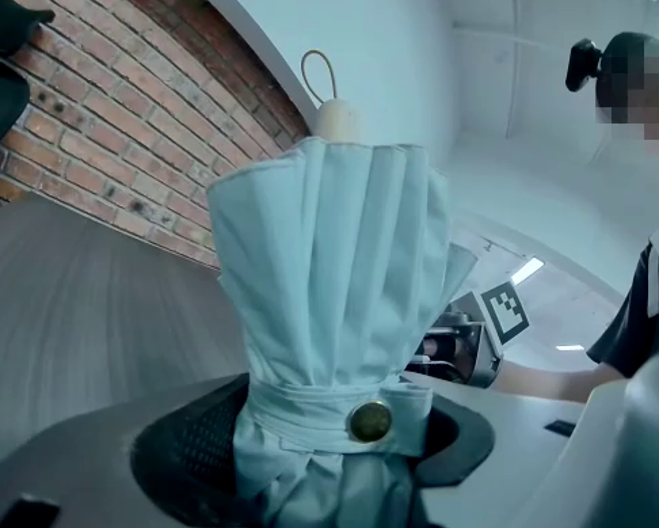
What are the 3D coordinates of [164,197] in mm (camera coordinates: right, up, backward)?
(-493, 210, -502)

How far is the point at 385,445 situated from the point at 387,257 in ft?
0.24

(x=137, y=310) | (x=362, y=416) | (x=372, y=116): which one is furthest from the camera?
(x=372, y=116)

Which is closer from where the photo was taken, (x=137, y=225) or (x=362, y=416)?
(x=362, y=416)

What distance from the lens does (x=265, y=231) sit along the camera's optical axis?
2.54 inches

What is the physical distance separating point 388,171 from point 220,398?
112mm

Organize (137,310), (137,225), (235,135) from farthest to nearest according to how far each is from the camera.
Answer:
(235,135) > (137,225) > (137,310)

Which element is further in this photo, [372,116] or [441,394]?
[372,116]

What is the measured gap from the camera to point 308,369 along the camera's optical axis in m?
0.07

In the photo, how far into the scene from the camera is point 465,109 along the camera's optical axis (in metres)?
1.57

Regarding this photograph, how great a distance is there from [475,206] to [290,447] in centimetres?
204.8

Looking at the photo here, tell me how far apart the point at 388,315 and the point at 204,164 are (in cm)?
71.8

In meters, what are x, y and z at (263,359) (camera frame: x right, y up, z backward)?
(-0.026, -0.037, -0.073)

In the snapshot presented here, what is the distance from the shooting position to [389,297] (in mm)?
76

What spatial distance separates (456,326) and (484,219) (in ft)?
6.34

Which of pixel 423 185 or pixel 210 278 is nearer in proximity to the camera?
pixel 423 185

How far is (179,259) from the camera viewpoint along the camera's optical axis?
0.58 meters

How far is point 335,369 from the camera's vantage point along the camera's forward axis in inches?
2.76

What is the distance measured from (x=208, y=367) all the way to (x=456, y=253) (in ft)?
1.18

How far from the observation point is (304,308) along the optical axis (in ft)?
0.23

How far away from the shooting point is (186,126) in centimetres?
46.2

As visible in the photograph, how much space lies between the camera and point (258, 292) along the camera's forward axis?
0.229 feet

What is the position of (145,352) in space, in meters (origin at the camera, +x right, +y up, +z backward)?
(-0.256, -0.119, -0.208)
